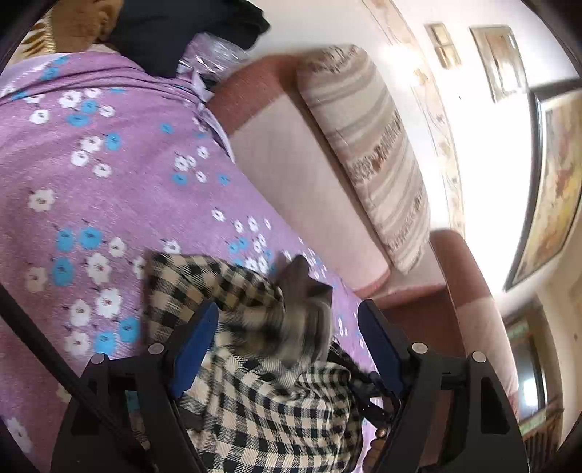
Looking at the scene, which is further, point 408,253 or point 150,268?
point 408,253

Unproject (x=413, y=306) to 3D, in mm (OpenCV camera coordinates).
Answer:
(564, 288, 880)

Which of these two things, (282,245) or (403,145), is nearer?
(282,245)

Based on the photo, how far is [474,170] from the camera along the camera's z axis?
737mm

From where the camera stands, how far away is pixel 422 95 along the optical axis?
0.563 m

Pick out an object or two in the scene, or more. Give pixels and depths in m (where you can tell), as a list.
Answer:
- brown collar (301, 276): 0.389 m
- purple flowered bedspread (91, 174)
- striped pillow (370, 153): 0.463 m

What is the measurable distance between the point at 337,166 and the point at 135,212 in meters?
0.428

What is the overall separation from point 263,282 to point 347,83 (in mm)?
414

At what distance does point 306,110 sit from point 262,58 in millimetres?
181

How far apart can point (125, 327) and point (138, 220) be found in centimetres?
10.9

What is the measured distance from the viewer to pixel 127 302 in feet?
0.505

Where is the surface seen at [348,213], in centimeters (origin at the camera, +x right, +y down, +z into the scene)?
(15.6, -7.8, 57.1)

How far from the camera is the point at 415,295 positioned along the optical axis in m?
0.856

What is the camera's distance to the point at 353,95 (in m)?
0.381

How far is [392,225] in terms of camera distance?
612 mm

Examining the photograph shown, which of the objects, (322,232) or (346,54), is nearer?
(346,54)

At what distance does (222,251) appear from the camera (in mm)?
291

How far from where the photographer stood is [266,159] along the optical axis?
1.479 ft
